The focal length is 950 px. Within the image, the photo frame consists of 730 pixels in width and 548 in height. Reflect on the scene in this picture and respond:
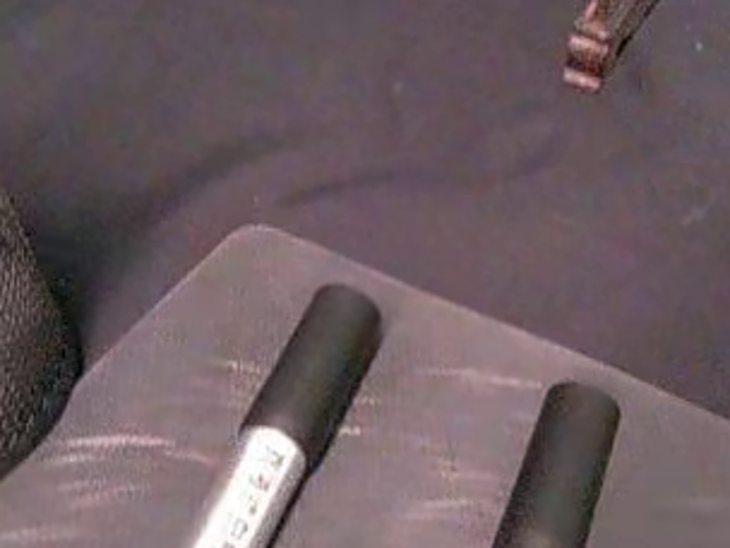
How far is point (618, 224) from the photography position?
0.28m

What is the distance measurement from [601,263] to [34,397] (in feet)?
0.51

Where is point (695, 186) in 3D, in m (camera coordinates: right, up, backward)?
(0.103, 0.027, -0.288)

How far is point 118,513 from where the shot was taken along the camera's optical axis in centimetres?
22.1

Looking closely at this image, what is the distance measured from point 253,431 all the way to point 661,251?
0.13 m

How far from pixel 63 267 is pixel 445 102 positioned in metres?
0.13

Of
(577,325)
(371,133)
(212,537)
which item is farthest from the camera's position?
(371,133)

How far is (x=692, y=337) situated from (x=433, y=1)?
0.588 ft

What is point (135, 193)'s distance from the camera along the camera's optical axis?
0.969 feet

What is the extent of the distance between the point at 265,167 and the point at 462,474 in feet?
0.41

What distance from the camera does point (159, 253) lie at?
277 mm

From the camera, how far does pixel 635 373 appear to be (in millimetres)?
241

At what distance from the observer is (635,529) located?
0.691 feet

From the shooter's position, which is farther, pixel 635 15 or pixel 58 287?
pixel 635 15

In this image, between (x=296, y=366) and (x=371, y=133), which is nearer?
(x=296, y=366)

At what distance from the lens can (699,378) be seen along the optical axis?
9.38 inches

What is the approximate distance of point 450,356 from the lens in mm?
247

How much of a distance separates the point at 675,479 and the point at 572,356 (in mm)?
43

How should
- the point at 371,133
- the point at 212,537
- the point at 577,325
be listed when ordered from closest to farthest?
the point at 212,537, the point at 577,325, the point at 371,133

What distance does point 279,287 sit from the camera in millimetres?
266

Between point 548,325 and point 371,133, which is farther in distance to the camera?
point 371,133

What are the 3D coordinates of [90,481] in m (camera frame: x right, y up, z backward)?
(-0.064, -0.049, -0.227)

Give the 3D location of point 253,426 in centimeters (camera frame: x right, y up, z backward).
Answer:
(-2.5, -3.5, -21.6)
